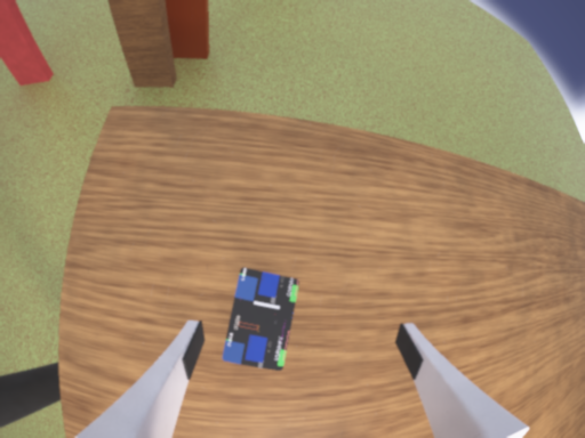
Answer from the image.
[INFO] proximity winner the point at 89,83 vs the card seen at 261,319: The card seen at 261,319
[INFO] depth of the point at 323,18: 62.7 in
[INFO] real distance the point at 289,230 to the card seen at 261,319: 3.4 in
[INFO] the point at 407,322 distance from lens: 10.0 in
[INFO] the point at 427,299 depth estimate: 10.5 in
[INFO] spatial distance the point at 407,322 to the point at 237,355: 6.7 in
